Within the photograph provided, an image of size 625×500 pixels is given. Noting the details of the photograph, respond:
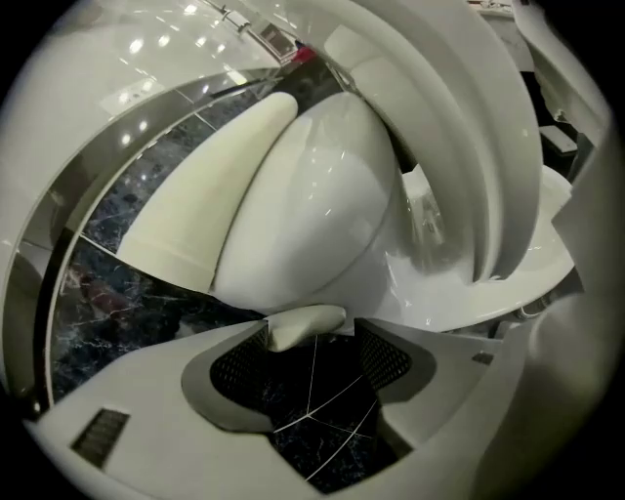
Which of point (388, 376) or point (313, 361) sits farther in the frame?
point (313, 361)

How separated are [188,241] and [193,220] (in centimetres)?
1.8

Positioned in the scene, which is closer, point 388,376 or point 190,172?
point 388,376

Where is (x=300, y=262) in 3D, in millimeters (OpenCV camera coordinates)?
(-7, 8, 88)

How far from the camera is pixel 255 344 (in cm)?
7.0

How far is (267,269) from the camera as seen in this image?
0.306 ft

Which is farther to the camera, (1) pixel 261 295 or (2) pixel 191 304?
(2) pixel 191 304

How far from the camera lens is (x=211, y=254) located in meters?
0.10

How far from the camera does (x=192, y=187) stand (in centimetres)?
9.9

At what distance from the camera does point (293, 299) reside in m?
0.10

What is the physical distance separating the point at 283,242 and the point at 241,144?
0.449 ft

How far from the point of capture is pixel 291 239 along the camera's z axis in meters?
0.08

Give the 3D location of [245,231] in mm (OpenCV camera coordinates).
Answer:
(-50, -13, 105)

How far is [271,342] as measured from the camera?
3.52 inches

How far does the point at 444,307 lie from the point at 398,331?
0.808 ft

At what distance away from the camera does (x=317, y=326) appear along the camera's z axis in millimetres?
86

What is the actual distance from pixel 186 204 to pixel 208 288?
6.9cm

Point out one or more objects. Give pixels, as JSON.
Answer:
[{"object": "cream knob", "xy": [305, 324]}]
